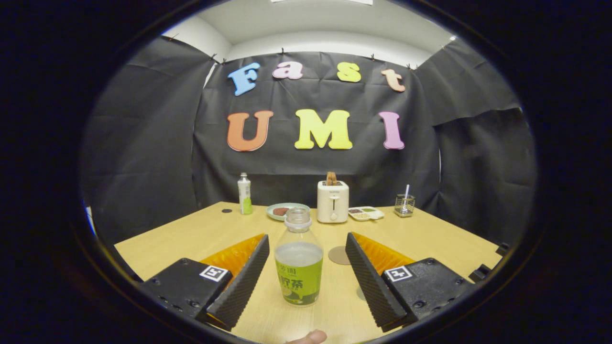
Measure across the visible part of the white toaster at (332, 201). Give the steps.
Actual size ≈ 12.0 cm
Edge pixels: (317, 201), (348, 201)
Size in the image = 348 - 317 = 31 px
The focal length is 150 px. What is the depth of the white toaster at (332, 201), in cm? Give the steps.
Depth = focal length · actual size / size in the image = 150 · 12.0 / 31 = 58.1 cm
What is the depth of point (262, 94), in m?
0.872
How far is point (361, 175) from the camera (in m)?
0.864
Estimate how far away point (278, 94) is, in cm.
87.9
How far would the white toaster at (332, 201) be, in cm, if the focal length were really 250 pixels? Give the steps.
Depth = focal length · actual size / size in the image = 250 · 12.0 / 31 = 96.8 cm
